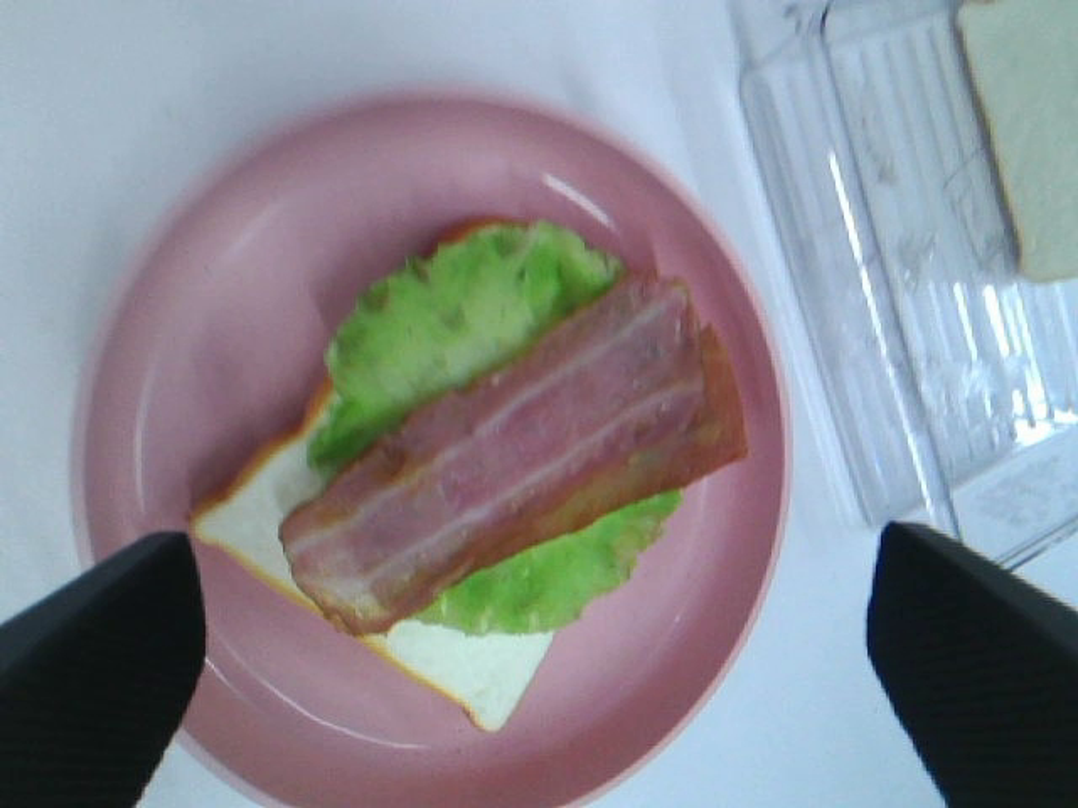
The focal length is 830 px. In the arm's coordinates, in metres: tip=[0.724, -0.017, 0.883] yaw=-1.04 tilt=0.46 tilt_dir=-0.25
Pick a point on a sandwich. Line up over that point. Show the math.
Sandwich: pixel (511, 425)
Where the gripper would land: (389, 465)
Error right in the image ≈ 0.035 m
Error up in the image ≈ 0.011 m
Image right, in the arm's axes = (cos(yaw), sin(yaw)) = (cos(-1.04), sin(-1.04)) = (0.506, -0.862)
Image up, in the arm's axes = (-sin(yaw), cos(yaw)) = (0.862, 0.506)
Move = error right * image right + error up * image up = 0.035 * (0.506, -0.862) + 0.011 * (0.862, 0.506) = (0.027, -0.025) m
Target = tip + move = (0.724, -0.017) + (0.027, -0.025) = (0.751, -0.042) m
Distance to move = sqrt(0.027^2 + (-0.025)^2) = 0.037 m
Lined up already (within 0.02 m)? 0.037 >= 0.02, so no
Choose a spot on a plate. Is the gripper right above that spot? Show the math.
Plate: pixel (219, 327)
Where the gripper would land: (389, 465)
Error right in the image ≈ -0.043 m
Error up in the image ≈ 0.037 m
Image right, in the arm's axes = (cos(yaw), sin(yaw)) = (cos(-1.04), sin(-1.04)) = (0.506, -0.862)
Image up, in the arm's axes = (-sin(yaw), cos(yaw)) = (0.862, 0.506)
Move = error right * image right + error up * image up = -0.043 * (0.506, -0.862) + 0.037 * (0.862, 0.506) = (0.010, 0.056) m
Target = tip + move = (0.724, -0.017) + (0.010, 0.056) = (0.734, 0.039) m
Distance to move = sqrt(0.010^2 + 0.056^2) = 0.057 m
Lined up (within 0.02 m)? 0.057 >= 0.02, so no
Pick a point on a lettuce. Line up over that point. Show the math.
Lettuce: pixel (462, 310)
Where the gripper would land: (389, 465)
Error right in the image ≈ 0.021 m
Error up in the image ≈ 0.043 m
Image right, in the arm's axes = (cos(yaw), sin(yaw)) = (cos(-1.04), sin(-1.04)) = (0.506, -0.862)
Image up, in the arm's axes = (-sin(yaw), cos(yaw)) = (0.862, 0.506)
Move = error right * image right + error up * image up = 0.021 * (0.506, -0.862) + 0.043 * (0.862, 0.506) = (0.048, 0.004) m
Target = tip + move = (0.724, -0.017) + (0.048, 0.004) = (0.772, -0.013) m
Distance to move = sqrt(0.048^2 + 0.004^2) = 0.048 m
Lined up already (within 0.02 m)? 0.048 >= 0.02, so no
